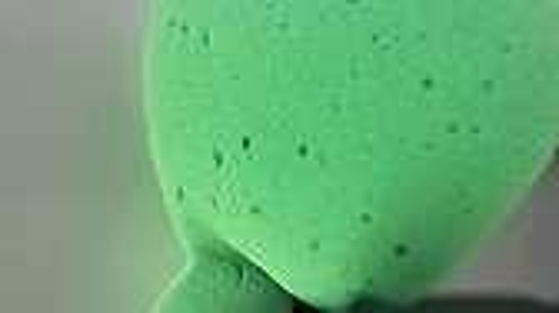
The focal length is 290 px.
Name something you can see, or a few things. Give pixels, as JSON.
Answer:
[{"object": "sponge", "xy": [351, 151]}]

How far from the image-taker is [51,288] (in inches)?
6.38

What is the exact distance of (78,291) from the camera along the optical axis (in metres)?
0.165
